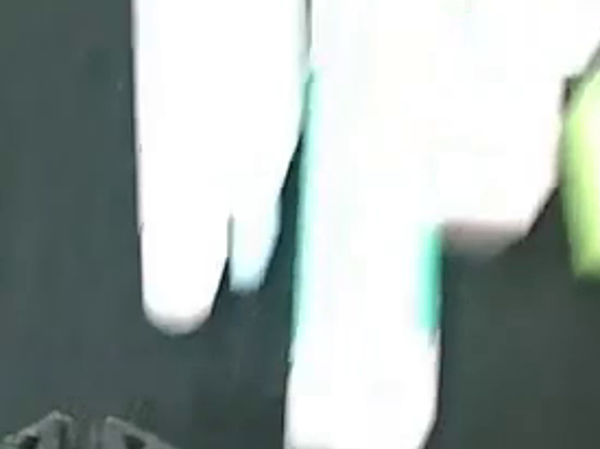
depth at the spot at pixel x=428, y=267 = 15.9 centimeters
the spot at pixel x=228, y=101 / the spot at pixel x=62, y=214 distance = 3.3 centimeters
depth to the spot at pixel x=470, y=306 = 17.4 centimeters
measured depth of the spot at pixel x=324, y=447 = 15.2 centimeters
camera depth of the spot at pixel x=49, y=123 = 16.6 centimeters
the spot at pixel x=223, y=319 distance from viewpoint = 16.1 centimeters
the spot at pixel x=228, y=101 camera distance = 16.6 centimeters
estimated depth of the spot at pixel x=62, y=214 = 16.1 centimeters
